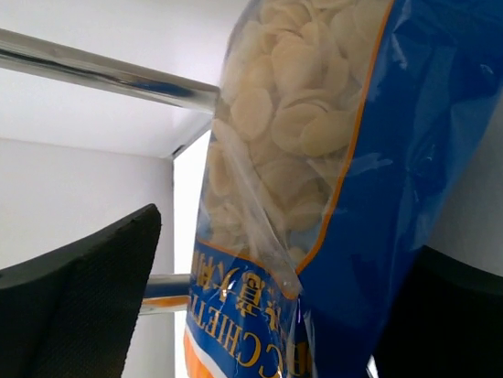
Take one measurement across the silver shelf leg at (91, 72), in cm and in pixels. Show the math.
Real size ≈ 2.5 cm
Opposite edges: (88, 86), (96, 54)
Apparent size = √((96 - 88)² + (86 - 54)²) = 33 px
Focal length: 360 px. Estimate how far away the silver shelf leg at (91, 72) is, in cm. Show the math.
Distance = focal length · real size / apparent size = 360 · 2.5 / 33 = 27.3 cm
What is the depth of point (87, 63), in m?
0.255
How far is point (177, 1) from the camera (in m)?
0.298
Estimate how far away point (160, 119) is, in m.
0.511
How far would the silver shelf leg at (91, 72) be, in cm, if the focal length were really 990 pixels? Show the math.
Distance = focal length · real size / apparent size = 990 · 2.5 / 33 = 75.0 cm
